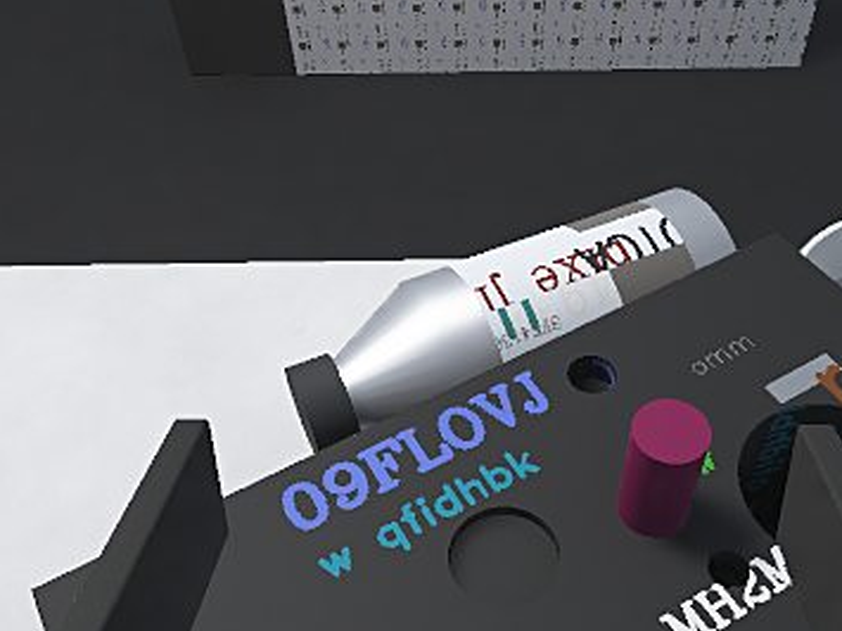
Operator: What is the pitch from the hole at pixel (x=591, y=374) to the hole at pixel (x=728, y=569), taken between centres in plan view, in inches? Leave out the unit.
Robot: 2.2
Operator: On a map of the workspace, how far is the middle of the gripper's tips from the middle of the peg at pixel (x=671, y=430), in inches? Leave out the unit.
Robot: 2.0
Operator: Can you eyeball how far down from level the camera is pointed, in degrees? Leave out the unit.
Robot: 47
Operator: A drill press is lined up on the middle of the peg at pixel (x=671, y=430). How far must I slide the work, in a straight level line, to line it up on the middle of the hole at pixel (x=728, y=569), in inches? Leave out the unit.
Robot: 0.8
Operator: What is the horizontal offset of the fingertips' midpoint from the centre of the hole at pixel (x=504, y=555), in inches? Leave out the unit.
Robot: 1.1
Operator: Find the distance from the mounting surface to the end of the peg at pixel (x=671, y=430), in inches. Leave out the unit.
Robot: 1.1
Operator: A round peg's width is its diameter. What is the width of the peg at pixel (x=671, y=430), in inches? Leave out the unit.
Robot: 0.6
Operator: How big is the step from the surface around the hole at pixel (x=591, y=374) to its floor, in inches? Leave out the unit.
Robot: 0.3
